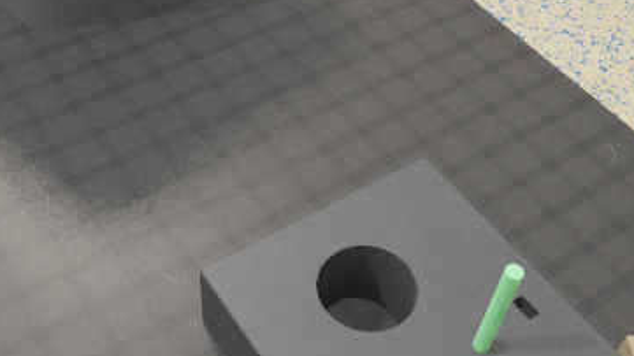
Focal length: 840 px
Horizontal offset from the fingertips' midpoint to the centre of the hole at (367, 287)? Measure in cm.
10.5cm
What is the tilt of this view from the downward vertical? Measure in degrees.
40 deg
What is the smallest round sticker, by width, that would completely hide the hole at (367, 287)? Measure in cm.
3.4cm
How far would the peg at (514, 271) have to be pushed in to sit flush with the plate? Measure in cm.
4.2cm
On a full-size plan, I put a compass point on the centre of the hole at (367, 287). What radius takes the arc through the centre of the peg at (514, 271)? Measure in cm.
4.1cm
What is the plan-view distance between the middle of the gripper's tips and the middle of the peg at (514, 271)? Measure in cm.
9.7cm
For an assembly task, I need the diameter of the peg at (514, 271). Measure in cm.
0.5cm
